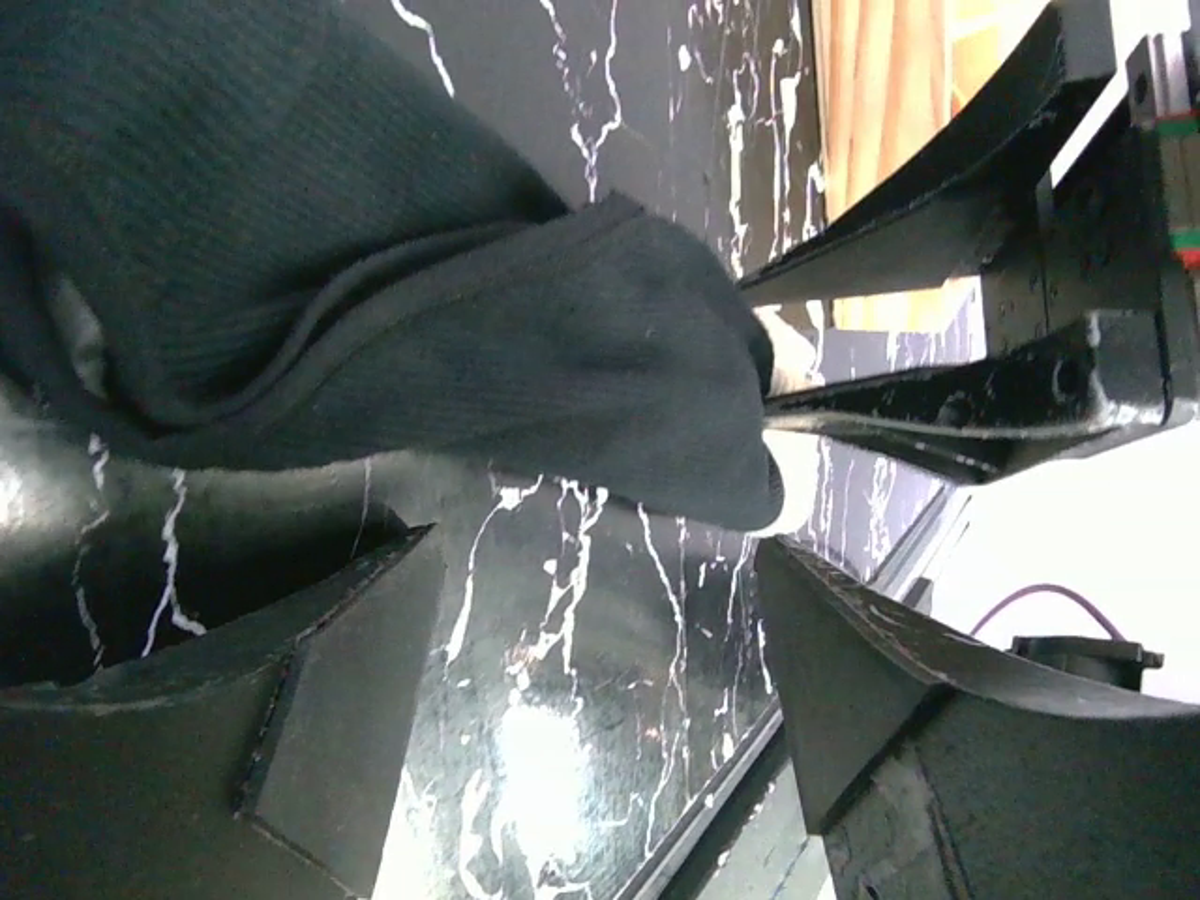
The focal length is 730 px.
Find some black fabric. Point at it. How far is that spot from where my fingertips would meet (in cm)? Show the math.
Where the fingertips would meet: at (593, 551), depth ≈ 14.9 cm
Black fabric: at (323, 270), depth ≈ 11.8 cm
Ahead = object depth − fingertip depth = 11.8 − 14.9 = -3.1 cm
Right of the fingertips ≈ -4.3 cm
Down from the fingertips ≈ -4.9 cm
Straight-line distance = √(ahead² + right² + down²) = √((-3.1)² + (-4.3)² + (-4.9)²) = 7.2 cm
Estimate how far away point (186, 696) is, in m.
0.06
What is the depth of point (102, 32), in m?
0.09
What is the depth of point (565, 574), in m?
0.19
